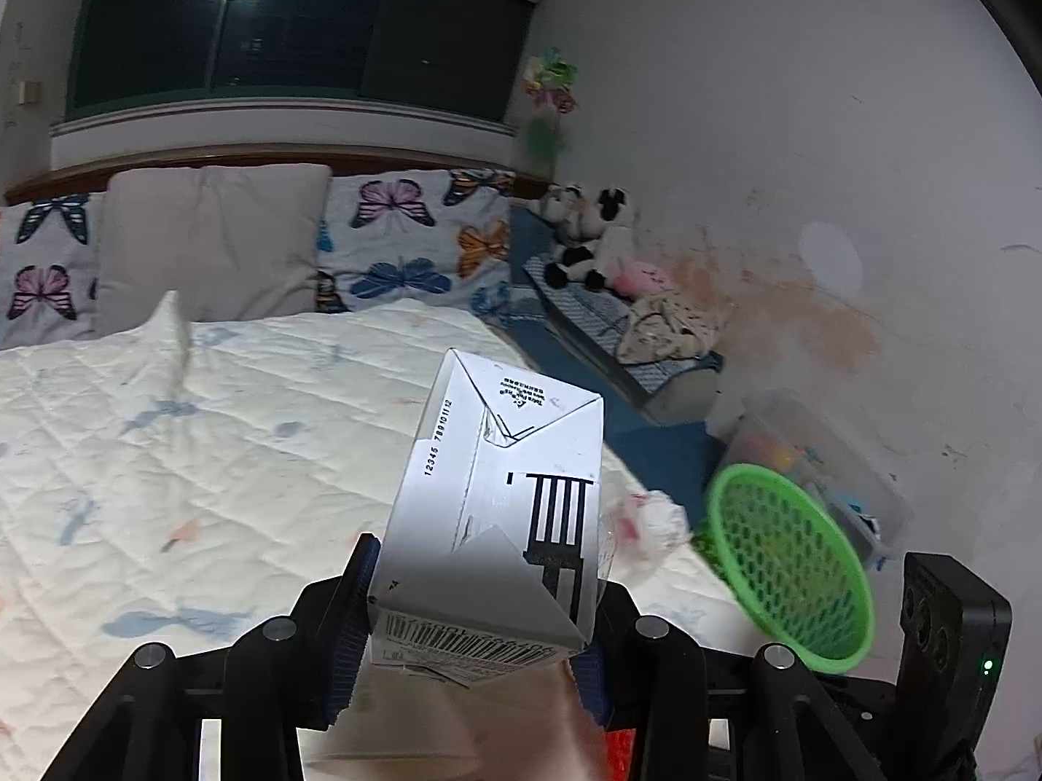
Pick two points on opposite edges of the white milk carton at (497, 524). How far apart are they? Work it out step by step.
Real size ≈ 4.0 cm
Edges: (394, 501), (598, 548)
Apparent size = √((598 - 394)² + (548 - 501)²) = 209 px
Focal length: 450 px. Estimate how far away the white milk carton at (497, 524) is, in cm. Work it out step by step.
Depth = focal length × real size / apparent size = 450 × 4.0 / 209 = 8.6 cm
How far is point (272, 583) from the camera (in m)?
0.246
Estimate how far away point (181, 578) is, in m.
0.229
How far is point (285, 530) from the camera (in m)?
0.279
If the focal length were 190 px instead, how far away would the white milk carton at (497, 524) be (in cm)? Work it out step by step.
Depth = focal length × real size / apparent size = 190 × 4.0 / 209 = 3.6 cm
